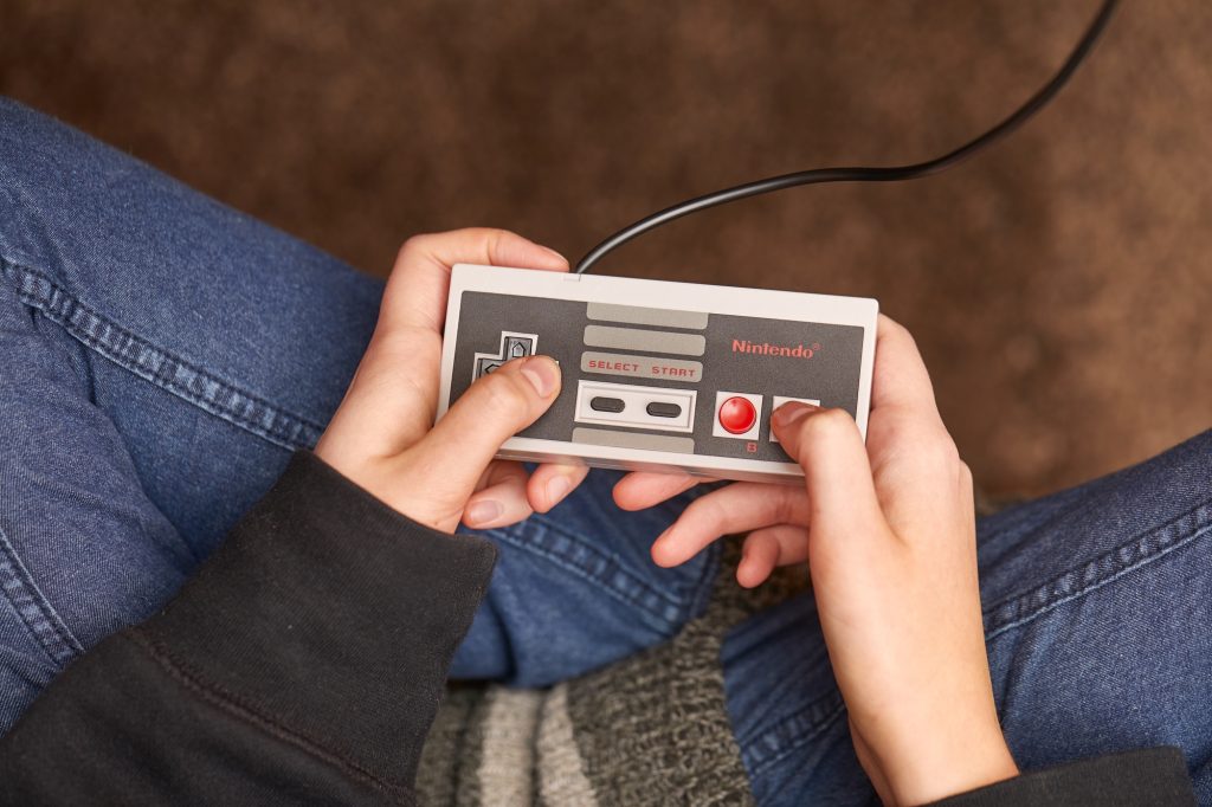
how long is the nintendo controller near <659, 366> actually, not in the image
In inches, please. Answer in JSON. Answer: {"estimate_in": 4.8}
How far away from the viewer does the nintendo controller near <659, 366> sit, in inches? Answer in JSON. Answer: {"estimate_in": 18.7}
